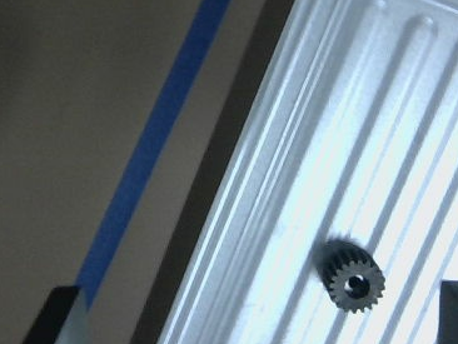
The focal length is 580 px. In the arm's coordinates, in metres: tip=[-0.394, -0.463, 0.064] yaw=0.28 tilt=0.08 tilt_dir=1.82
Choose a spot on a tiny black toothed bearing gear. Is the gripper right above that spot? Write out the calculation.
Tiny black toothed bearing gear: pixel (353, 275)
Where the gripper would land: (246, 231)
Error right in the image ≈ 0.039 m
Error up in the image ≈ -0.014 m
Image right, in the arm's axes = (cos(yaw), sin(yaw)) = (cos(0.28), sin(0.28)) = (0.961, 0.276)
Image up, in the arm's axes = (-sin(yaw), cos(yaw)) = (-0.276, 0.961)
Move = error right × image right + error up × image up = 0.039 × (0.961, 0.276) + (-0.014) × (-0.276, 0.961) = (0.041, -0.003) m
Target = tip + move = (-0.394, -0.463) + (0.041, -0.003) = (-0.353, -0.466) m
Distance to move = √(0.041² + (-0.003)²) = 0.041 m
Lined up (within 0.02 m)? 0.041 ≥ 0.02, so no
